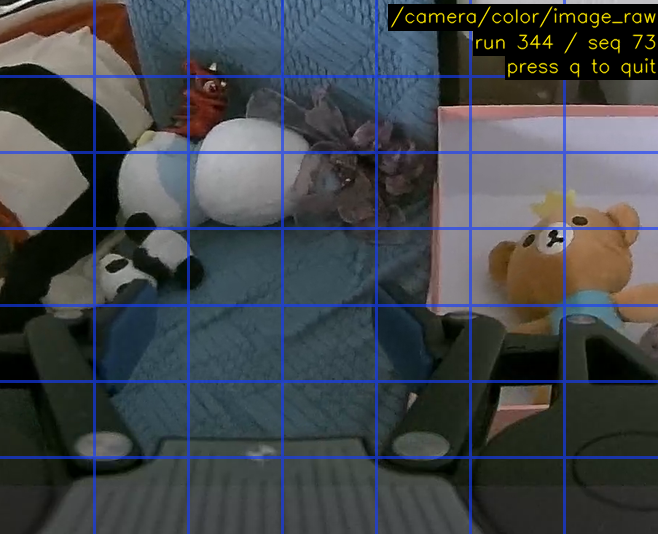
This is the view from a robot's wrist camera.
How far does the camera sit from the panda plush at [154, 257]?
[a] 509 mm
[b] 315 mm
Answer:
[a]
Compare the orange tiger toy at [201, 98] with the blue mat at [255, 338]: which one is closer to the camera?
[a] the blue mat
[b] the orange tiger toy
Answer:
[a]
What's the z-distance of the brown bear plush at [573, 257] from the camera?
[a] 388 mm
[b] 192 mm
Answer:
[a]
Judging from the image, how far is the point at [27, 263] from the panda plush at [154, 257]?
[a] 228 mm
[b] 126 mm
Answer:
[b]
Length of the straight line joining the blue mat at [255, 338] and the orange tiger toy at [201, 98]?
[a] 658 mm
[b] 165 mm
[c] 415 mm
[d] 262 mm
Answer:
[d]
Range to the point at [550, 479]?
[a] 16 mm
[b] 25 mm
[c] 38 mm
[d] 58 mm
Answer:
[d]
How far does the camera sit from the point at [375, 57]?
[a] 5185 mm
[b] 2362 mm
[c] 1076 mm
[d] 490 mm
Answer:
[d]
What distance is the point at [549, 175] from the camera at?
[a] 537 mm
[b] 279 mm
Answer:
[a]
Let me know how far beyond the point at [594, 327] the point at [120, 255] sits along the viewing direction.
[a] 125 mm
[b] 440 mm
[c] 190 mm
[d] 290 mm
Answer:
[b]
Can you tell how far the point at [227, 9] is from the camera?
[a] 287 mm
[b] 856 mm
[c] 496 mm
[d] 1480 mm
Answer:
[c]
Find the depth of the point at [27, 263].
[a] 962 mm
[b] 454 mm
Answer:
[b]
